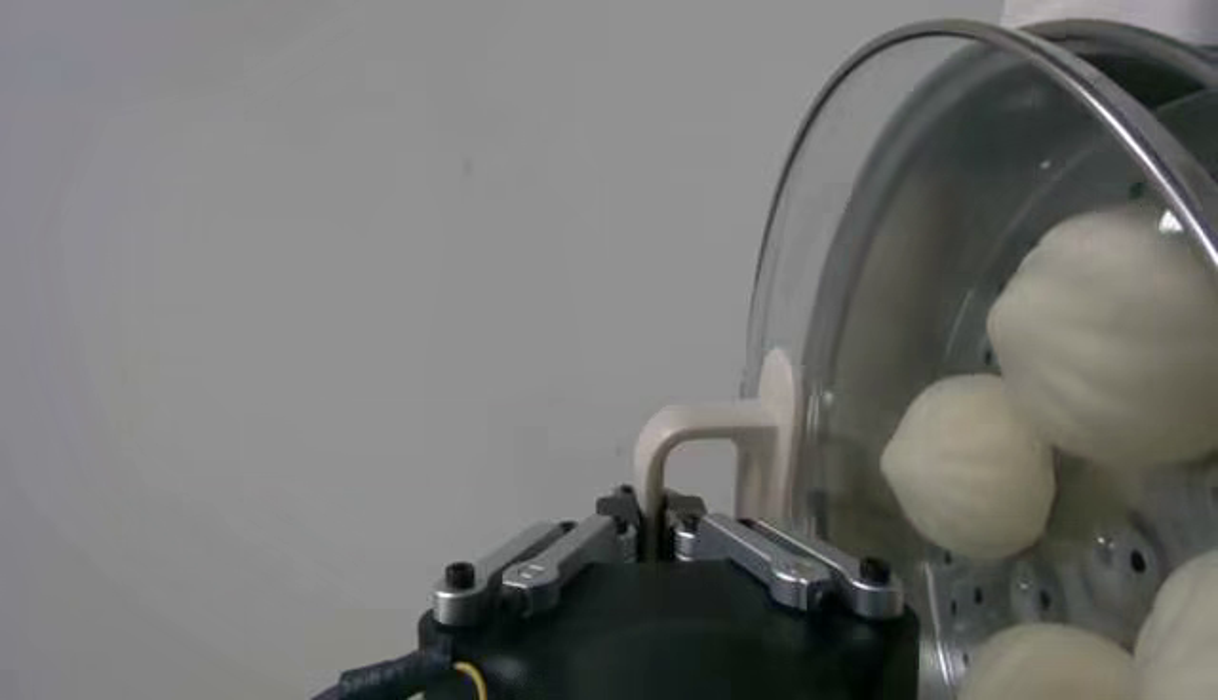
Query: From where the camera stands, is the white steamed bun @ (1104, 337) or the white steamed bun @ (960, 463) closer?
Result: white steamed bun @ (1104, 337)
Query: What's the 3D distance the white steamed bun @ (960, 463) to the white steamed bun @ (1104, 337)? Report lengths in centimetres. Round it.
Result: 9
